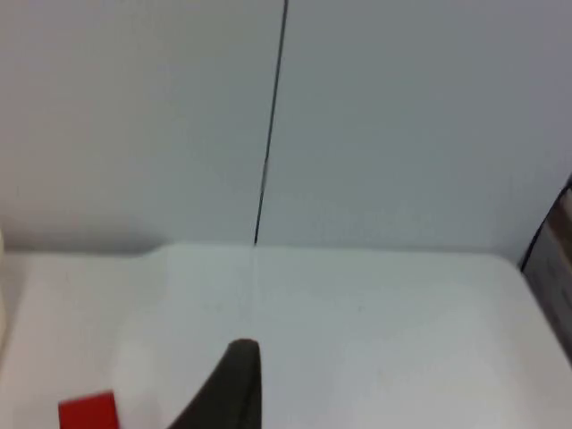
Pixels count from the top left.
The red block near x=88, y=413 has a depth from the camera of 48.2 centimeters.
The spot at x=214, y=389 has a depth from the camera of 9.1 centimeters.
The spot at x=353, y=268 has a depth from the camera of 73.7 centimeters.
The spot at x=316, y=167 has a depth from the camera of 65.4 centimeters.
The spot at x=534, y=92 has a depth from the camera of 60.3 centimeters.
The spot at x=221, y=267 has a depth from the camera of 70.6 centimeters.
